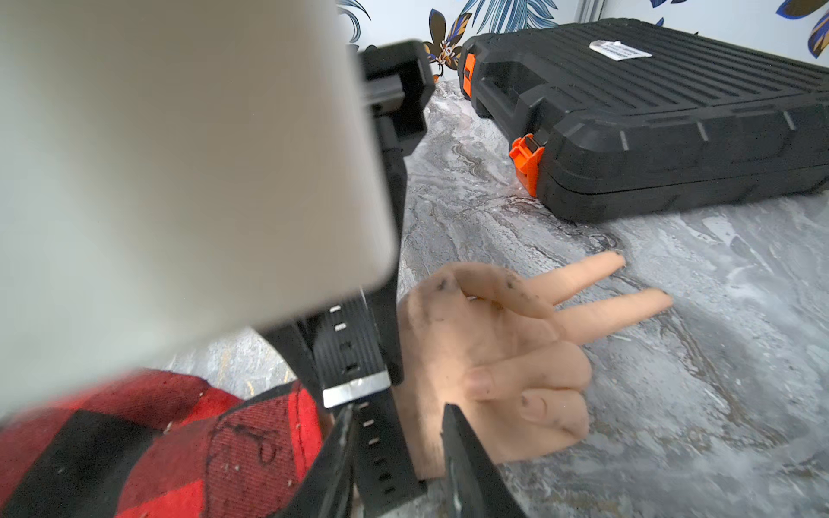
If the gripper must avoid moving toward the white label located at (617, 51), should it shift left or right in the camera image?

left

Suppose someone nudged the white label located at (617, 51) closer to the gripper. In the camera's view, would it shift left or right?

left

